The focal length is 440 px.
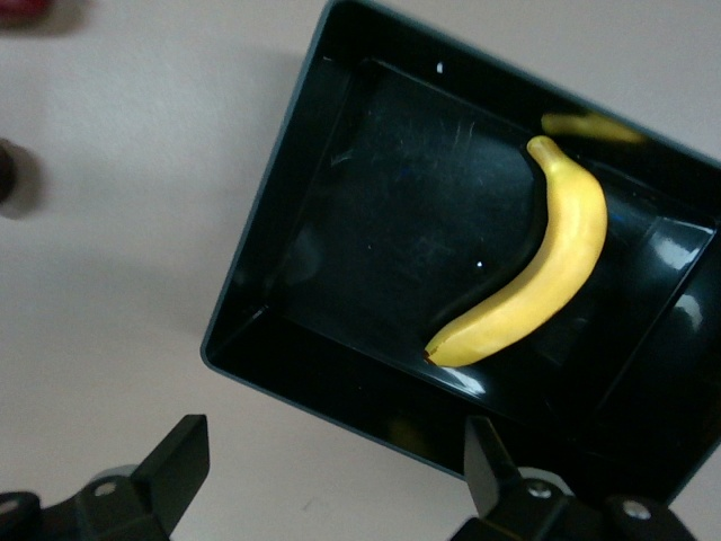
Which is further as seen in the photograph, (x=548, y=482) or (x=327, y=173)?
(x=327, y=173)

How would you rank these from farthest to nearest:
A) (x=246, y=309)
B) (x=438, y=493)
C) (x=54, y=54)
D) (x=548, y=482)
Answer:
1. (x=438, y=493)
2. (x=54, y=54)
3. (x=246, y=309)
4. (x=548, y=482)

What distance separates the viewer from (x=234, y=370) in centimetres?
28.1

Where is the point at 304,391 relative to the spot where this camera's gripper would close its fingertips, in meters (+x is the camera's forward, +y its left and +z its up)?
(0.130, 0.030, -0.016)

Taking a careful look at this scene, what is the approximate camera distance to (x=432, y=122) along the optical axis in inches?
13.90

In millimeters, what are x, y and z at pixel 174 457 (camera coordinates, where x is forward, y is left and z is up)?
(123, 54, -52)

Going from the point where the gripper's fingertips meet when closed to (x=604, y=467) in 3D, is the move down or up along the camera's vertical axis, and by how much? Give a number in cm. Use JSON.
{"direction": "down", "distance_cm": 9.1}

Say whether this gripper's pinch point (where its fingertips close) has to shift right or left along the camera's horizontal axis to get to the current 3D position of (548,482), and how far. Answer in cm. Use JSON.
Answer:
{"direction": "right", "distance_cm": 5.6}

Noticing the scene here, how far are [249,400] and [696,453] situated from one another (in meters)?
0.35

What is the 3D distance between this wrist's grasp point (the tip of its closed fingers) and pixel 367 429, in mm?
124

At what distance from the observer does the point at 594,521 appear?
10.0 centimetres

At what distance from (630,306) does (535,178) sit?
0.454 feet

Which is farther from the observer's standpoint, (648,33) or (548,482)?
(648,33)

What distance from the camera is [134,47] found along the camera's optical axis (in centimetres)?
34.7

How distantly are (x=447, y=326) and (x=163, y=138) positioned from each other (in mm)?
285

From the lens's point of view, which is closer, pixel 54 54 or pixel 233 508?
pixel 54 54

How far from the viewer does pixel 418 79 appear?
346 millimetres

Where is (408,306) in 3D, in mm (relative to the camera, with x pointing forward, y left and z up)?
(381, -39, -27)

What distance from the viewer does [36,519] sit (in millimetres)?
98

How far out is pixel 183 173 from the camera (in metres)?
0.36

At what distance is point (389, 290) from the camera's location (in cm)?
37.9

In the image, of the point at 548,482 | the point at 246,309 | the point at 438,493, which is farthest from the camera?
the point at 438,493

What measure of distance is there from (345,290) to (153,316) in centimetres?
17.4

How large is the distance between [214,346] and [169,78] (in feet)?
0.74

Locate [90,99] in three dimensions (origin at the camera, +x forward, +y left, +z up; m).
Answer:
(0.355, 0.224, 0.144)

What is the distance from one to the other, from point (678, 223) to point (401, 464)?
1.057ft

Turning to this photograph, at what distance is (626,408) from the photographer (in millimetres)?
357
